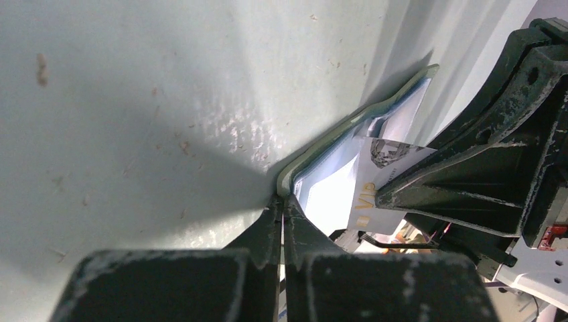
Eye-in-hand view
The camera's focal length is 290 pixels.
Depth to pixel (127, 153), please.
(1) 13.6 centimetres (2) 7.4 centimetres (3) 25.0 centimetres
(2) 7.4 centimetres
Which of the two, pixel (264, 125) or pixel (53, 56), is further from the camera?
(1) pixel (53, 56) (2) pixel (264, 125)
(2) pixel (264, 125)
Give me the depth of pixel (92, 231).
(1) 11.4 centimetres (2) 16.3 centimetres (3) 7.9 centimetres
(3) 7.9 centimetres
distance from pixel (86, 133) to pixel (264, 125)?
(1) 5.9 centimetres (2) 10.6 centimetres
(1) 5.9 centimetres
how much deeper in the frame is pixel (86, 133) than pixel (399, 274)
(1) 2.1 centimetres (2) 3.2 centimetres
(2) 3.2 centimetres
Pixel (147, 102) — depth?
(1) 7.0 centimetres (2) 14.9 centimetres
(1) 7.0 centimetres
